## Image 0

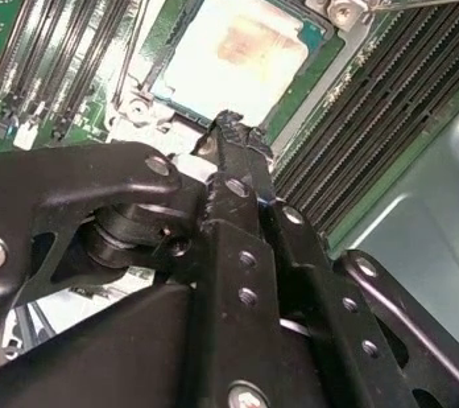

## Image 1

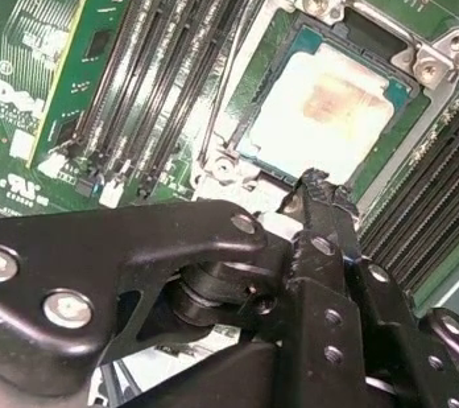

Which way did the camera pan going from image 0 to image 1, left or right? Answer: left
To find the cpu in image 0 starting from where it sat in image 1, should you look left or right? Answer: left
